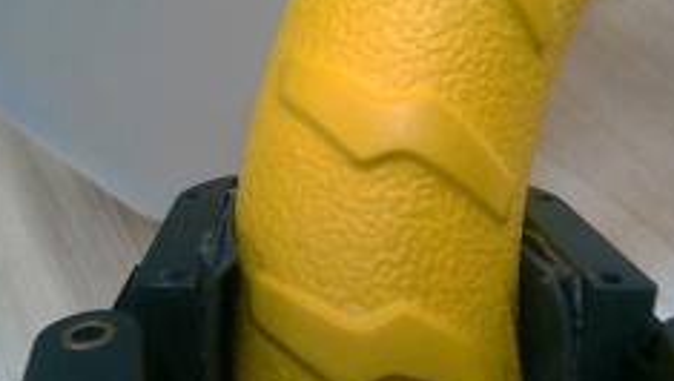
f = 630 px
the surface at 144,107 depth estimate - 0.20 m
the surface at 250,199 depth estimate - 0.08 m
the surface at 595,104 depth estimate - 0.24 m
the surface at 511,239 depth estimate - 0.07 m
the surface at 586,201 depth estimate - 0.23 m
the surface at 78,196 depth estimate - 0.30 m
